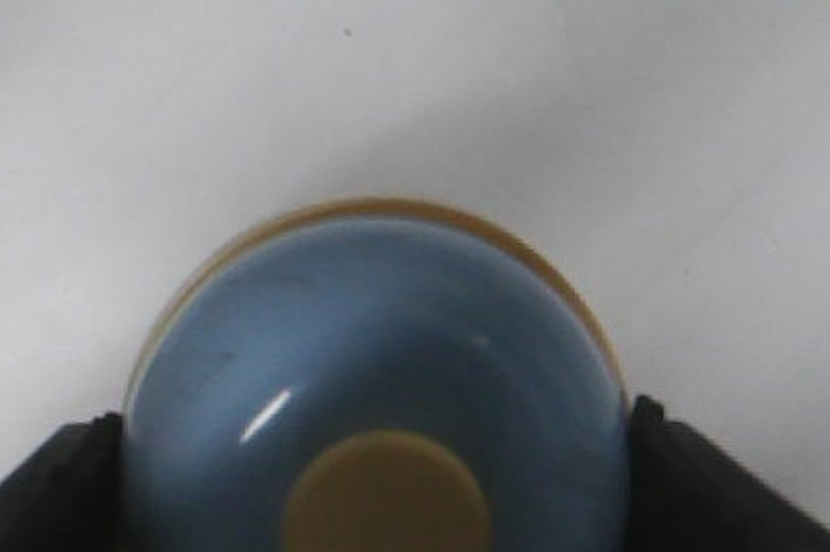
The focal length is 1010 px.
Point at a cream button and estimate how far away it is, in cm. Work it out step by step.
Position in the image: (386, 536)
Edge pixels: (285, 537), (489, 537)
Size in the image = 489 - 285 = 204 px
Real size: about 1.9 cm
Depth = focal length * real size / size in the image = 1010 * 1.9 / 204 = 9.4 cm
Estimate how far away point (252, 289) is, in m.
0.099
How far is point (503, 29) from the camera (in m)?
0.208
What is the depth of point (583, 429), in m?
0.101
